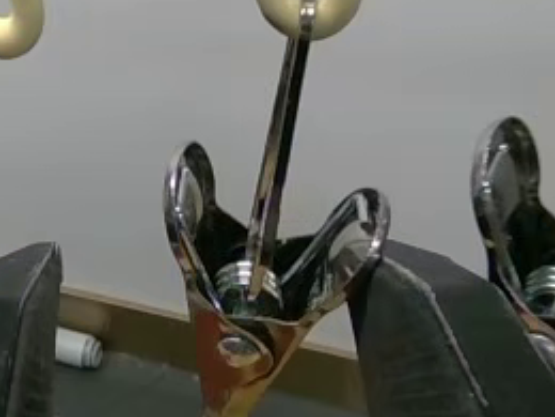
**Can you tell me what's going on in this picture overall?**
This is a close-up of shiny metal pieces with looped ends and coiled springs, in front of a plain grey background. A metal rod rises from the middle one towards a rounded, gold-coloured object at the top. Dark, angular shapes stand on either side, and a small white cylinder lies at the lower left.

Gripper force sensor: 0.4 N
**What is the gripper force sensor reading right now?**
The gripper force sensor reads 0.4 N.

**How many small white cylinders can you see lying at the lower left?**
One

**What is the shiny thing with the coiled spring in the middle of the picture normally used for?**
Gripping or holding things

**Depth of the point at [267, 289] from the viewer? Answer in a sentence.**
The range from the camera to the point at [267, 289] is 11.7 cm.

